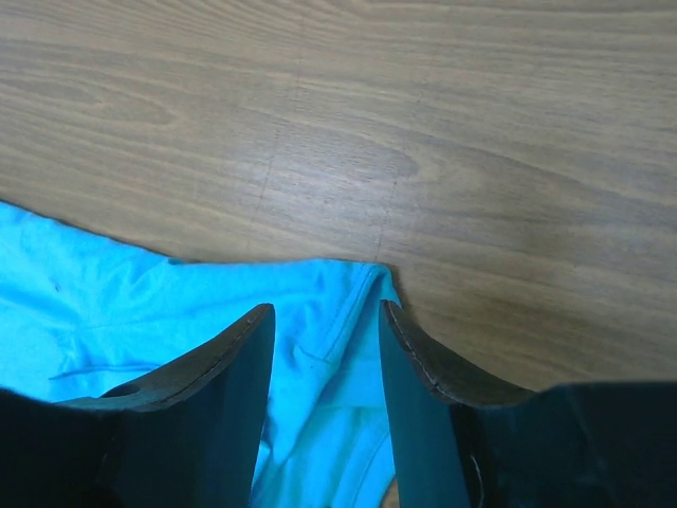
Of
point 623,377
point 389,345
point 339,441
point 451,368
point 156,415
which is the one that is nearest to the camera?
point 156,415

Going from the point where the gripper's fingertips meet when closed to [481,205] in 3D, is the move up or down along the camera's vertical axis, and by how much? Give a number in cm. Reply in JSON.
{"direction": "up", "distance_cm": 4.1}

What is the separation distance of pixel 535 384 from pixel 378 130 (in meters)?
0.132

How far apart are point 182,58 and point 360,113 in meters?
0.119

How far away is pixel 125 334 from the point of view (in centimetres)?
26.1

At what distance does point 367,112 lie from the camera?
0.197 m

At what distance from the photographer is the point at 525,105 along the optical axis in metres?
0.169

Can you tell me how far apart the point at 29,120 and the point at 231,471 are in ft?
1.080

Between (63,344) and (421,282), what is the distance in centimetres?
25.7

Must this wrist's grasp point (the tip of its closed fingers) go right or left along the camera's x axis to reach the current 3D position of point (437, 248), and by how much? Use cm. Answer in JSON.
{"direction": "right", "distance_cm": 4.9}

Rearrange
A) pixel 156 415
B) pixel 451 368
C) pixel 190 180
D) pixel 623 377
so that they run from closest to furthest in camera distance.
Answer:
pixel 156 415, pixel 451 368, pixel 623 377, pixel 190 180

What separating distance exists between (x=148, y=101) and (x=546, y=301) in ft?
0.807

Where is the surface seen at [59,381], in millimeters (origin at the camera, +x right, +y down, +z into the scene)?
(-199, 88, 293)

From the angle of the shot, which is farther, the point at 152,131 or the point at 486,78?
the point at 152,131

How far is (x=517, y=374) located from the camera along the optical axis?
0.179 meters

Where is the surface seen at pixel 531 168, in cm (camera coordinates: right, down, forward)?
(7.8, -3.6, 17.0)

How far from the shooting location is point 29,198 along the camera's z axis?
31.1 cm

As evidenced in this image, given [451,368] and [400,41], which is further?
[400,41]

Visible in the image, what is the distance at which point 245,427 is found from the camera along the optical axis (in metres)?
0.106

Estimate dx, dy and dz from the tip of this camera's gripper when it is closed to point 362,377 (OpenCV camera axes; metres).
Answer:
(0.016, 0.039, 0.053)

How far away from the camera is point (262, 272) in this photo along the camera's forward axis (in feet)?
0.701

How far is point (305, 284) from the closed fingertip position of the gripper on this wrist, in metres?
0.057

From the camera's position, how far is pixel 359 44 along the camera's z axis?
196 mm

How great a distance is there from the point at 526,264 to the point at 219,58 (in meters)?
0.191

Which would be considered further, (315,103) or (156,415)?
(315,103)

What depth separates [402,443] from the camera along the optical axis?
0.102m

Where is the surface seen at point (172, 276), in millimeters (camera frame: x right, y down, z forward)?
(-94, 11, 234)
